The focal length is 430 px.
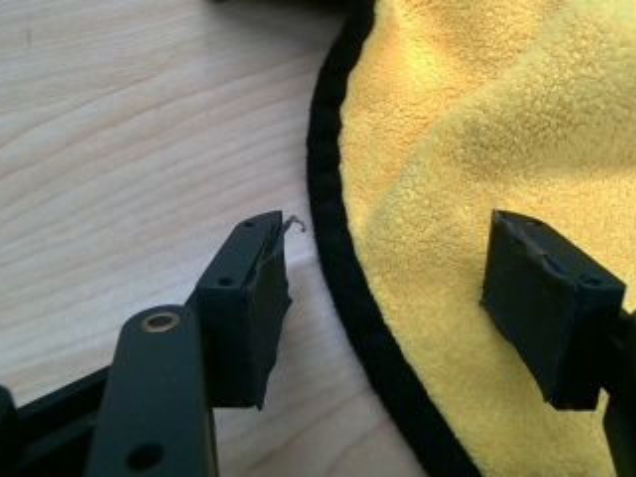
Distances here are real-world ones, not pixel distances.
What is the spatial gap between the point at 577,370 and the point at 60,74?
17.5 centimetres

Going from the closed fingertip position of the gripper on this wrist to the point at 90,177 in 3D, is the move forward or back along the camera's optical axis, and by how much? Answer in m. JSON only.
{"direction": "forward", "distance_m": 0.022}

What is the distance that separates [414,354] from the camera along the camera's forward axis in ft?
0.33

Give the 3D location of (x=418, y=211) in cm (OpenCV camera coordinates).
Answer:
(2.3, -0.6, 9.8)

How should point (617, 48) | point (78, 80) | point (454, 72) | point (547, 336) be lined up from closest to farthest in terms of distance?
point (547, 336), point (617, 48), point (454, 72), point (78, 80)

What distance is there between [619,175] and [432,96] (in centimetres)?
5.1

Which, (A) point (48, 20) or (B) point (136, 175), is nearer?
(B) point (136, 175)

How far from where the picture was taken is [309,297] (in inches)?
4.45

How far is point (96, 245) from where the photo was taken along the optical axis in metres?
0.13

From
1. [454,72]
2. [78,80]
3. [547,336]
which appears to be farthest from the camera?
[78,80]

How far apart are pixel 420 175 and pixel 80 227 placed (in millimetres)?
97

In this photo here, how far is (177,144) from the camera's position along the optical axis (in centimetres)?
13.7

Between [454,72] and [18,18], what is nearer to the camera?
[454,72]

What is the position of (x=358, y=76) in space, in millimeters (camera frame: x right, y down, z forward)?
(13, -50, 133)

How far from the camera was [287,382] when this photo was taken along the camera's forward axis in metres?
0.10

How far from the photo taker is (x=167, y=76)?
0.15m

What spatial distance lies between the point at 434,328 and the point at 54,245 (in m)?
0.11

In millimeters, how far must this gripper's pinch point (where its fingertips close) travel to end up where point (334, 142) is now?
40

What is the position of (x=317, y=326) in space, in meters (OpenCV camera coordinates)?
(0.000, 0.022, 0.110)

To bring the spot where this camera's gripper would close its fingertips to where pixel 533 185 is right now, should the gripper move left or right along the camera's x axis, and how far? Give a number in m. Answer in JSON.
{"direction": "right", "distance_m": 0.035}

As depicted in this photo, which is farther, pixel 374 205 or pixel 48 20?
pixel 48 20

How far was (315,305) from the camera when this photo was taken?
0.11 metres

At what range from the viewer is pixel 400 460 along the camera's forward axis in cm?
9.6

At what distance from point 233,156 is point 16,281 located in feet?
0.23

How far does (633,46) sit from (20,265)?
0.17 metres

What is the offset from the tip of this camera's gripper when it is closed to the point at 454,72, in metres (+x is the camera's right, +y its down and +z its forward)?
(0.022, -0.055, 0.007)

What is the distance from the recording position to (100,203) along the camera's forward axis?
13.1cm
